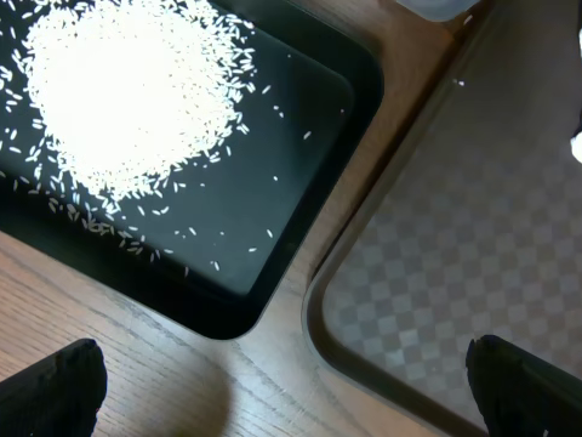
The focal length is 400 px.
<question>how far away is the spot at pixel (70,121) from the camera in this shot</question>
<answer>Approximately 25.0 centimeters.</answer>
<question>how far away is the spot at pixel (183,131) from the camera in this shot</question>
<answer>Approximately 25.2 centimeters.</answer>
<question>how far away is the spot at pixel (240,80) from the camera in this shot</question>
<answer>Approximately 24.8 centimeters.</answer>
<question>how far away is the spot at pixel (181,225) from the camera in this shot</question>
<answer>Approximately 26.0 centimeters.</answer>
